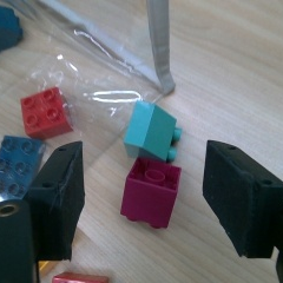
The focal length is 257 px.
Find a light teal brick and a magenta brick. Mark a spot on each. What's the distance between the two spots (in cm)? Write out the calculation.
Light teal brick: at (152, 131), depth ≈ 16.6 cm
Magenta brick: at (152, 192), depth ≈ 15.0 cm
Gap in the image plane ≈ 3.7 cm
Depth gap = 16.6 - 15.0 = 1.6 cm
Total distance = √(gap in the image plane² + depth gap²) = √(3.7² + 1.6²) = 4.0 cm
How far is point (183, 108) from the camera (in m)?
0.199
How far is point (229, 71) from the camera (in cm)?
20.5
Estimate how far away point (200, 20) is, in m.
0.225
